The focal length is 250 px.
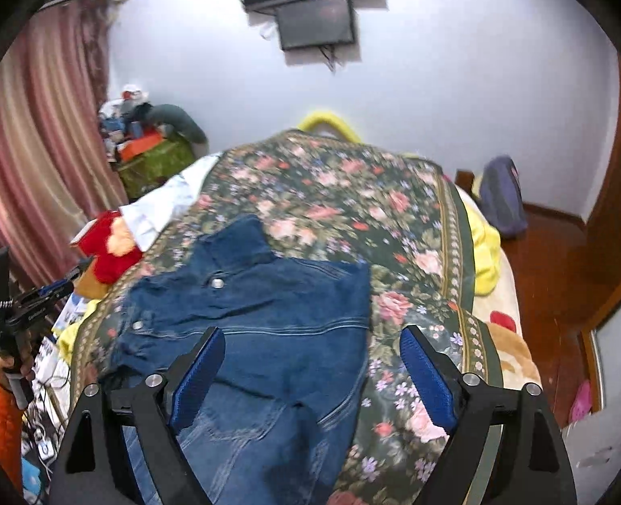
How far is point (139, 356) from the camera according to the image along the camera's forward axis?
0.325 metres

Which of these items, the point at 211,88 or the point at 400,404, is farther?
the point at 211,88

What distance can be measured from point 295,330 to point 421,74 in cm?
138.2

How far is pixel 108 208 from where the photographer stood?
135.2 centimetres

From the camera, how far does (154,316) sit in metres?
0.387

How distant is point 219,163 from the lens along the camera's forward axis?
2.522 feet

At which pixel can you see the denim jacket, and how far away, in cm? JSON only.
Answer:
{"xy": [268, 322], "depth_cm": 33.9}

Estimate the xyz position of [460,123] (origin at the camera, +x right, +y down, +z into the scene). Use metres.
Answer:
(0.850, -0.744, 1.079)

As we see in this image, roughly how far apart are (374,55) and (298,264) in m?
1.274

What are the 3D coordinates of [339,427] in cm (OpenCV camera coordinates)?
(3.0, 18.0, 20.8)

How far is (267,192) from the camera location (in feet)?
2.094

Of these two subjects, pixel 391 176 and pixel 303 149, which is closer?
pixel 391 176

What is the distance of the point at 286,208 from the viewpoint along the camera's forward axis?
55.5cm

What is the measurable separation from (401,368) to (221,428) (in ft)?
0.761

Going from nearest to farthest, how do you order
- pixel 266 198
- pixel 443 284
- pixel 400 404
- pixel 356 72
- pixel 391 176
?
pixel 400 404 → pixel 443 284 → pixel 391 176 → pixel 266 198 → pixel 356 72

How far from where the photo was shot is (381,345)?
0.290 meters

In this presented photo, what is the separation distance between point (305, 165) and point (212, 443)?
66.6 centimetres

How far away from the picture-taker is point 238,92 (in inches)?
50.27
